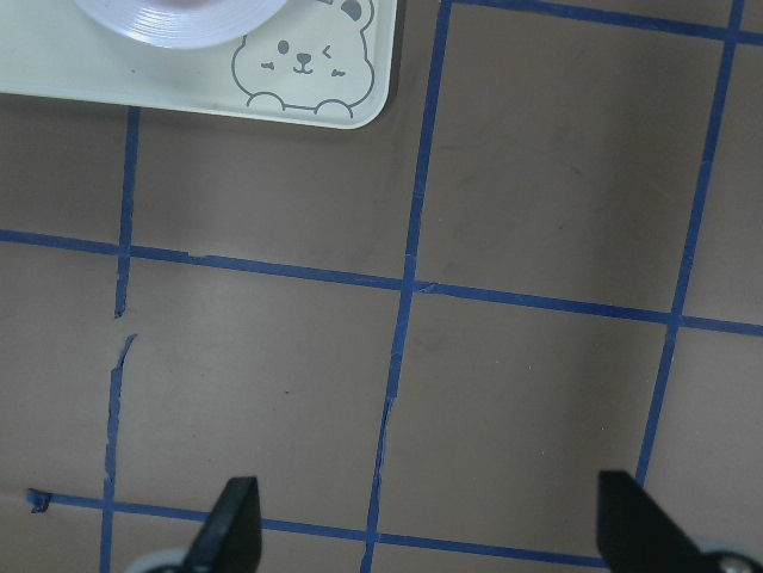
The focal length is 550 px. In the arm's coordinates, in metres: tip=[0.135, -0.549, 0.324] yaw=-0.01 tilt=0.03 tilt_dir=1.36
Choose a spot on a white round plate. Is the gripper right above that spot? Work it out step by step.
White round plate: at (184, 24)
Spot straight below the gripper: (397, 320)
Offset right in the picture ~ -0.167 m
Offset up in the picture ~ 0.247 m
Picture right, in the arm's axes = (cos(yaw), sin(yaw)) = (cos(-0.01), sin(-0.01)) = (1.000, -0.010)
Picture up, in the arm's axes = (-sin(yaw), cos(yaw)) = (0.010, 1.000)
Move = offset right * picture right + offset up * picture up = -0.167 * (1.000, -0.010) + 0.247 * (0.010, 1.000) = (-0.165, 0.249) m
New position = tip + move = (0.135, -0.549) + (-0.165, 0.249) = (-0.030, -0.300) m
Distance to move = sqrt((-0.165)**2 + 0.249**2) = 0.299 m
Lined up (within 0.02 m)? 0.299 >= 0.02, so no
